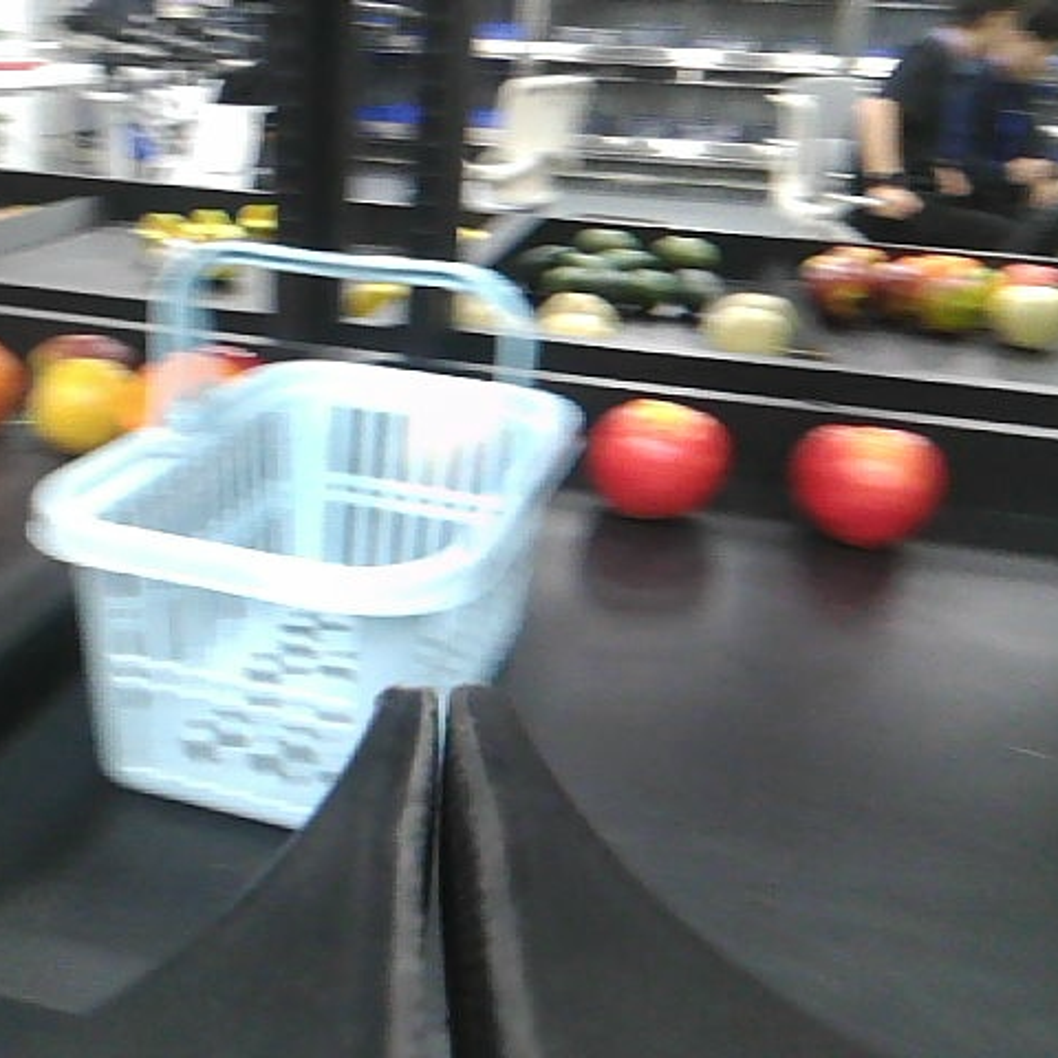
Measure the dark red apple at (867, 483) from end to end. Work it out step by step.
Real size ≈ 9.0 cm
Edge pixels: (863, 545), (871, 426)
Size in pixels = √((871 − 863)² + (545 − 426)²) = 119 px
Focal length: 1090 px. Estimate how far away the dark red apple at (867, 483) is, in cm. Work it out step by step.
Distance = focal length × real size / size in pixels = 1090 × 9.0 / 119 = 82.4 cm
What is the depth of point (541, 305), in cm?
145.9
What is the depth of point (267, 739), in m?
0.480
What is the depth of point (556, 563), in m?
0.785
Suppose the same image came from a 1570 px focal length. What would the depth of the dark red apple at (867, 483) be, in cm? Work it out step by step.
Distance = focal length × real size / size in pixels = 1570 × 9.0 / 119 = 118.7 cm
